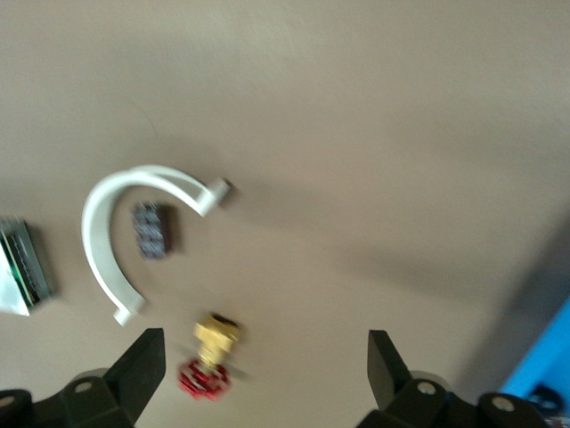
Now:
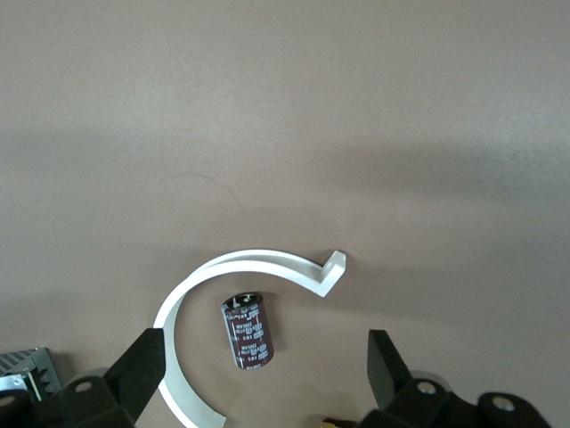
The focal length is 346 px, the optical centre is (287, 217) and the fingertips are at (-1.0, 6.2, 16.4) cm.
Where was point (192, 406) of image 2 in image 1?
[115, 280]
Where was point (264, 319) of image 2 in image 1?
[163, 225]
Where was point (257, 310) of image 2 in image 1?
[157, 217]
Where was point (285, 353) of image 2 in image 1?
[185, 256]
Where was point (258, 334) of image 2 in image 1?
[159, 236]
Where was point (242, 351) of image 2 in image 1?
[147, 246]
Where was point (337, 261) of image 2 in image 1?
[216, 190]
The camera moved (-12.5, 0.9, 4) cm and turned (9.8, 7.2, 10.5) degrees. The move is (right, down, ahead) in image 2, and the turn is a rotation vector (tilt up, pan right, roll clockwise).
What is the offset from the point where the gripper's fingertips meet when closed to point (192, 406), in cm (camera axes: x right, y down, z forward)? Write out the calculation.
Match in image 1: (115, 280)
Lens distortion: small
Without the rotation = (115, 280) rotated by (-9.8, -7.2, -10.5) degrees = (67, 391)
Shift in x = 67 − 192 = -125 px
Pixels from centre = 67 − 287 = -220 px
Depth = (focal length × move right − pixels from centre × move ahead) / shift = (346 × (-12.5) − (-220) × 4) / (-125) = (-4325 − (-880)) / (-125) = -3445 / (-125) = 27.6 cm
Right of the camera = (x − centre x) × depth / focal length = (192 − 287) × 27.6 / 346 = -7.6 cm
Down from the camera = (y − centre y) × depth / focal length = (406 − 217) × 27.6 / 346 = 15.1 cm
Offset = (right, down, depth) − fingertips = (-7.6, 15.1, 27.6) − (-1.0, 6.2, 16.4) = (-6.6, 8.9, 11.2) cm
Between the fingers? no
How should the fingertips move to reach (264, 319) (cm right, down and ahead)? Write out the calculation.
Match in image 1: (163, 225)
Lens distortion: small
Without the rotation = (163, 225) rotated by (-9.8, -7.2, -10.5) degrees = (117, 316)
Shift in x = 117 − 264 = -147 px
Pixels from centre = 117 − 287 = -170 px
Depth = (focal length × move right − pixels from centre × move ahead) / shift = (346 × (-12.5) − (-170) × 4) / (-147) = (-4325 − (-680)) / (-147) = -3645 / (-147) = 24.8 cm
Right of the camera = (x − centre x) × depth / focal length = (264 − 287) × 24.8 / 346 = -1.6 cm
Down from the camera = (y − centre y) × depth / focal length = (319 − 217) × 24.8 / 346 = 7.3 cm
Offset = (right, down, depth) − fingertips = (-1.6, 7.3, 24.8) − (-1.0, 6.2, 16.4) = (-0.6, 1.1, 8.4) cm
Between the fingers? no
